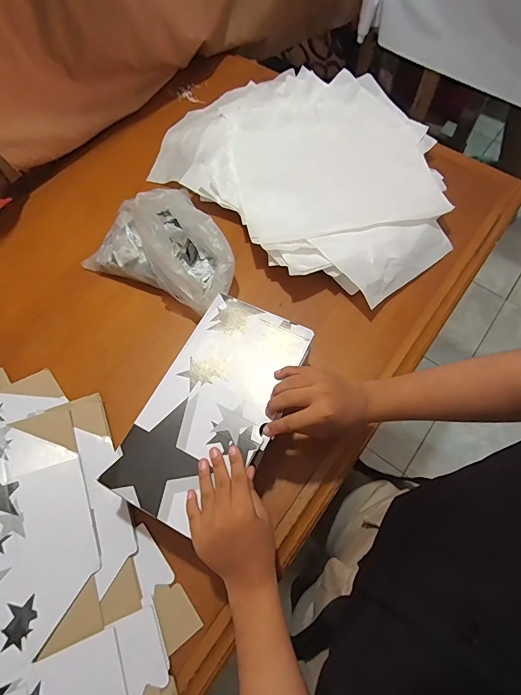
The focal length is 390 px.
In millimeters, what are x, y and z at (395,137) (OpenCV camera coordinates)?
(248, -386, 718)

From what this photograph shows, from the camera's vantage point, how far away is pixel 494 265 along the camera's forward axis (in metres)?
1.561

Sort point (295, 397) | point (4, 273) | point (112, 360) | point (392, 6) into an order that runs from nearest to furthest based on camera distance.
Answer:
point (295, 397), point (112, 360), point (4, 273), point (392, 6)

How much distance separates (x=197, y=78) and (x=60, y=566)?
3.257ft

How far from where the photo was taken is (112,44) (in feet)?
2.358

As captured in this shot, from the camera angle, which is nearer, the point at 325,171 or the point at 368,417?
the point at 368,417

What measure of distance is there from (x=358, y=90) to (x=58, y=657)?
1011 millimetres

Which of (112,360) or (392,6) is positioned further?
(392,6)

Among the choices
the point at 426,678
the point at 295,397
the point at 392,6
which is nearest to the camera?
the point at 426,678

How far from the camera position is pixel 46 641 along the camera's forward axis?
1.439 feet

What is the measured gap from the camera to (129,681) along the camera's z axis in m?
0.437

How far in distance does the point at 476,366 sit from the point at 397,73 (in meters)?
1.456

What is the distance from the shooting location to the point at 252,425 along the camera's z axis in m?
0.466

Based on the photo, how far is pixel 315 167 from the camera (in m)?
0.700

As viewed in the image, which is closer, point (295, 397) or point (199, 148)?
point (295, 397)

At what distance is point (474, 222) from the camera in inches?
27.32

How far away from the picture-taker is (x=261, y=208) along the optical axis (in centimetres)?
67.7

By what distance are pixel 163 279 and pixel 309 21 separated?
104.5 centimetres

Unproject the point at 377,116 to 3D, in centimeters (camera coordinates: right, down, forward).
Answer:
(23.0, -45.1, 76.2)

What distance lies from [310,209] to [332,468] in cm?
42.3

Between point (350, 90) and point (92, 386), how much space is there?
739mm

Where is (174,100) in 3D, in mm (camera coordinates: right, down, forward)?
(-193, -553, 874)

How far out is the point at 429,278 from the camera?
644mm
